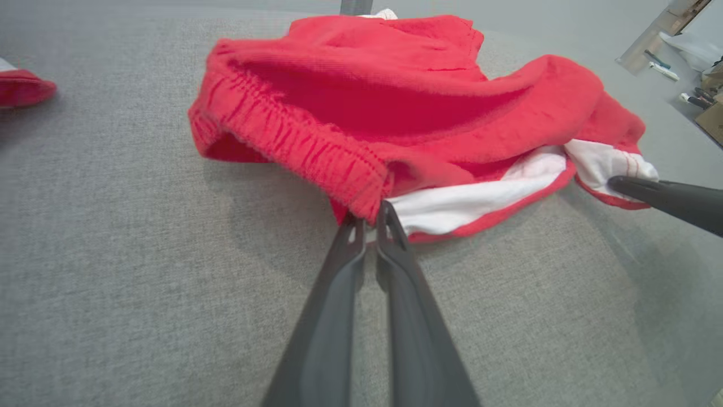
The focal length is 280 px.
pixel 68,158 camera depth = 0.144 meters
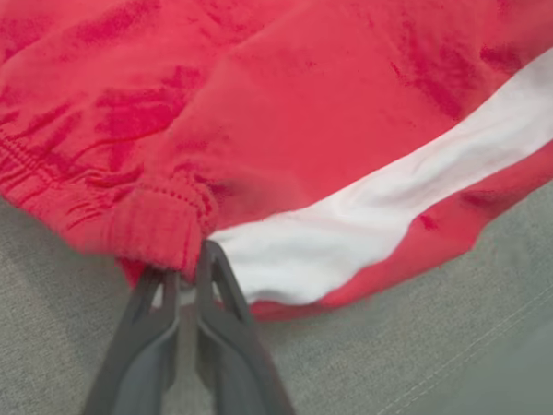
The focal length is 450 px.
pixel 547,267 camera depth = 0.335 meters
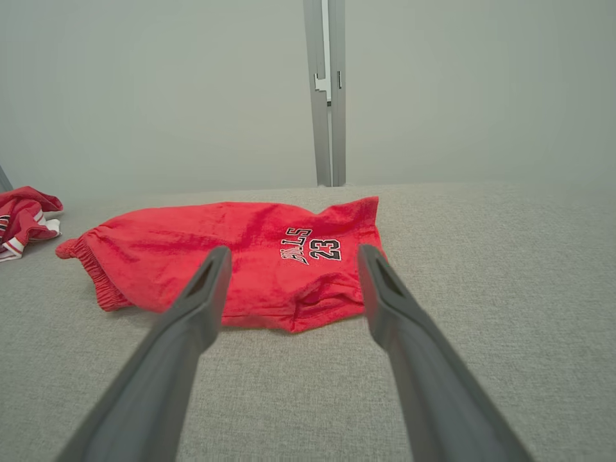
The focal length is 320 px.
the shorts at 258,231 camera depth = 0.338 meters
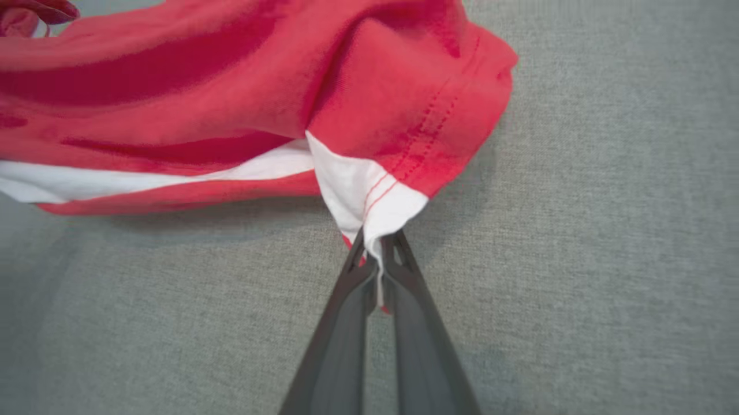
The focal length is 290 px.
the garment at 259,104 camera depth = 0.106 meters
